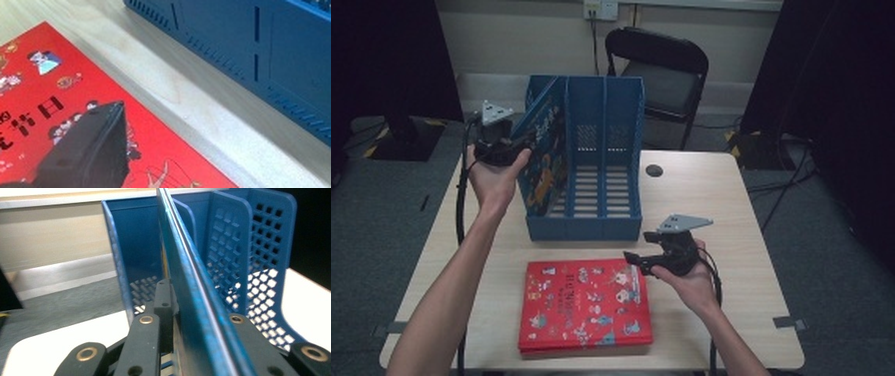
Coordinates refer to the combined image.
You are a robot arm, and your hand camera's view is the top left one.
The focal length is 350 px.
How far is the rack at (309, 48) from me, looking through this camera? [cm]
16.8 cm
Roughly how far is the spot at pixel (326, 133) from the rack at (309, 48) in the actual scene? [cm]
5.8 cm
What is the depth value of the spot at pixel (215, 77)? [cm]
25.6 cm
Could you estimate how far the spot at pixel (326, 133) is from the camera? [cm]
19.5 cm
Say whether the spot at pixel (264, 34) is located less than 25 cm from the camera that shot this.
yes
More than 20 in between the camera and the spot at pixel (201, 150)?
no
